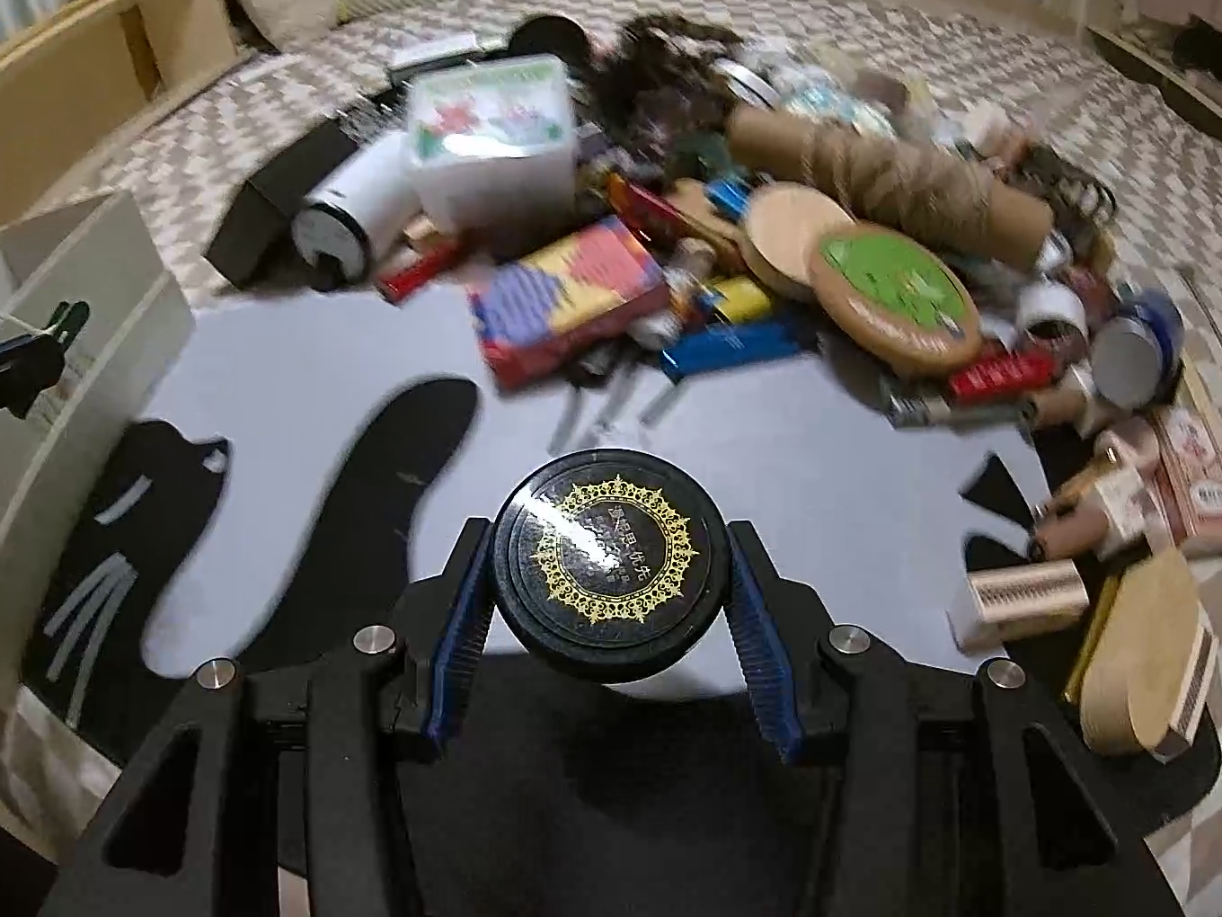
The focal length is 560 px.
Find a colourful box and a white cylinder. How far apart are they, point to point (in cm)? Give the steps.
Colourful box: at (570, 304), depth ~ 24.4 cm
White cylinder: at (354, 214), depth ~ 29.6 cm
Difference in the image plane ~ 15.1 cm
Depth difference = 29.6 - 24.4 = 5.2 cm
Straight-line distance = sqrt(difference in the image plane**2 + depth difference**2) = sqrt(15.1**2 + 5.2**2) = 16.0 cm
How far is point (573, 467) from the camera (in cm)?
11.7
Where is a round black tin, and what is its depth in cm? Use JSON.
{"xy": [612, 565], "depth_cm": 10.2}
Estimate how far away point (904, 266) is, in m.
0.248
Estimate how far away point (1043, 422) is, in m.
0.203
